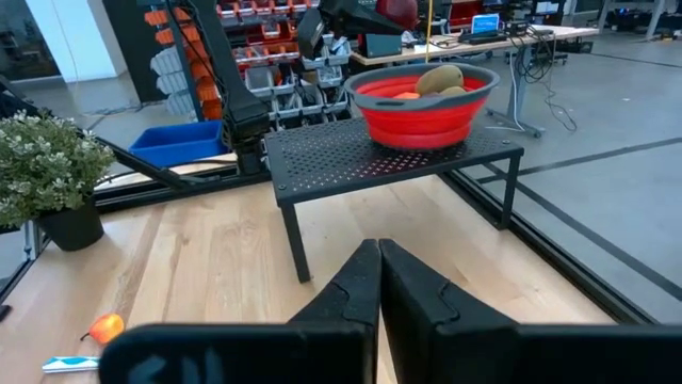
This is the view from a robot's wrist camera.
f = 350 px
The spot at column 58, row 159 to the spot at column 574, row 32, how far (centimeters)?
~313.7 cm
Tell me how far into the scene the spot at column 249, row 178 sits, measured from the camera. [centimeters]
~70.2 cm
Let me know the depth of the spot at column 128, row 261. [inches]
~20.6 in
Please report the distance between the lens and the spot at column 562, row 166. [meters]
~2.393 m
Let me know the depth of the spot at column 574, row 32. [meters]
~2.500 m
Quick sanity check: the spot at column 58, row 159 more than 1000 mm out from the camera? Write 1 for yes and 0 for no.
0
